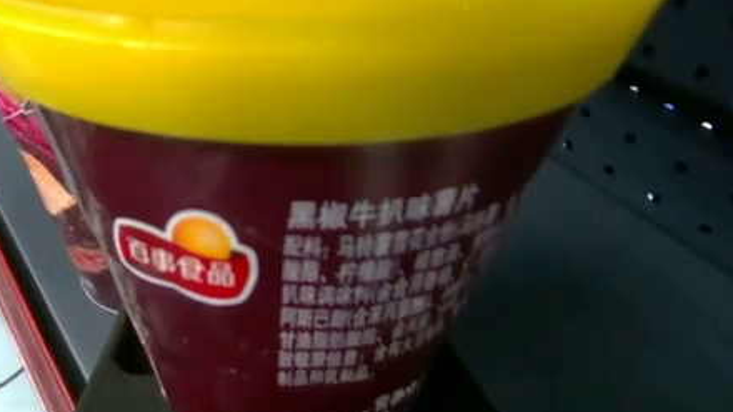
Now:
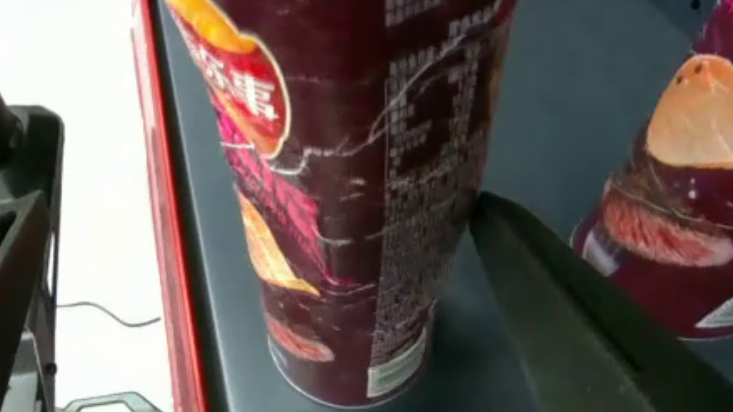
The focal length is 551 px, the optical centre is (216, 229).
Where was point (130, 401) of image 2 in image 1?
out of view
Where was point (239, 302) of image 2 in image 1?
[56, 271]
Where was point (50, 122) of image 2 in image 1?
out of view
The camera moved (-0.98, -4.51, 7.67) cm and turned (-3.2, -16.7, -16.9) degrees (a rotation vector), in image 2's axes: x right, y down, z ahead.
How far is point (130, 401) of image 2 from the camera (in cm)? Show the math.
Match in image 1: out of view, so can't triangulate
Depth ~ 101.4 cm
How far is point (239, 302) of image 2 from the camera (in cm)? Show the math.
Match in image 1: (56, 271)
Lens distortion: small
Without the rotation = (56, 271) rotated by (3.2, 16.7, 16.9) degrees = (218, 216)
Shift in y = 216 - 302 = -86 px
Pixels from centre = 216 - 229 = -13 px
Depth = (focal length * move down - pixels from centre * move ahead) / shift = (551 * (-4.51) - (-13) * 7.67) / (-86) = (-2485.01 - (-99.71)) / (-86) = -2385.3 / (-86) = 27.7 cm
